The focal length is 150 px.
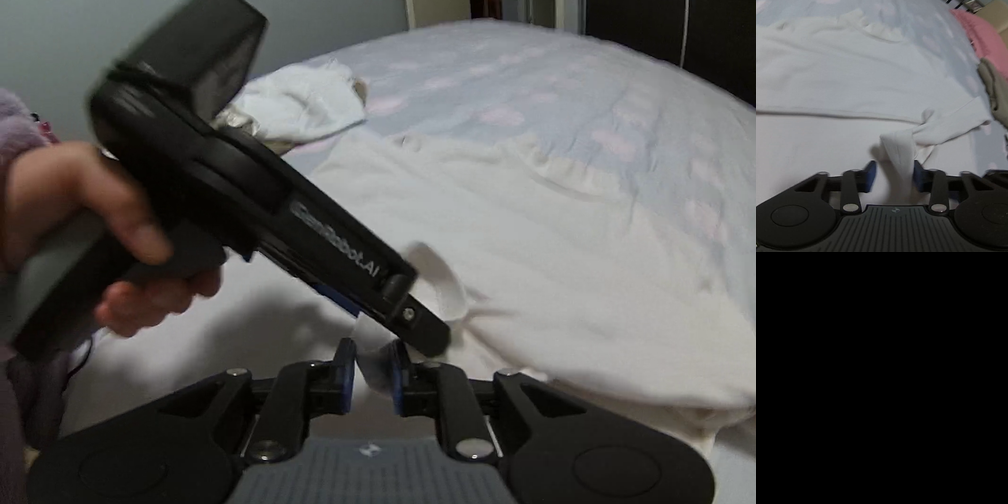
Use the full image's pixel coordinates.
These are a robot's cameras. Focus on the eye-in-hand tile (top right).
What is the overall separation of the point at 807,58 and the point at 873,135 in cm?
16.1

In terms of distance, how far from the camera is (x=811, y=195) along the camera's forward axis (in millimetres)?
66

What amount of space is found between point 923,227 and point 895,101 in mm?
214

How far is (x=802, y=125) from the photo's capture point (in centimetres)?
16.1

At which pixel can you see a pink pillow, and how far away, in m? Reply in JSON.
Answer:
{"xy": [990, 46], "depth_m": 0.701}

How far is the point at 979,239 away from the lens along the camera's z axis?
3.3 cm

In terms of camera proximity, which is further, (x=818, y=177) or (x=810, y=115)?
(x=810, y=115)

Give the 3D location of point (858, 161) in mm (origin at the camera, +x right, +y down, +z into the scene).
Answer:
(-29, 43, 178)

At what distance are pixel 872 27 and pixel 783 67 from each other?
24.8cm

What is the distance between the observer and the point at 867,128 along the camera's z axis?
0.663 ft

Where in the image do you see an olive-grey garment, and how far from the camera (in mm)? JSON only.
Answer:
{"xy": [1005, 98], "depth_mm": 449}

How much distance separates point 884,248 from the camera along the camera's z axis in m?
0.038

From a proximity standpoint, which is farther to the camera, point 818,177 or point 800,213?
point 818,177

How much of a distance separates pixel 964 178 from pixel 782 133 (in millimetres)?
183

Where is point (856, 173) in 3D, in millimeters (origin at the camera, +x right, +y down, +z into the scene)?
(-19, 36, 108)

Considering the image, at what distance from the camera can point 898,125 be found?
8.88 inches

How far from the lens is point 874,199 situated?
0.525 feet

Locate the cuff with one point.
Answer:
(898, 148)

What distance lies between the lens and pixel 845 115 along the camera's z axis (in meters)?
0.192

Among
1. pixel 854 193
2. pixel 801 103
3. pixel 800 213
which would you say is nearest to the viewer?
pixel 800 213
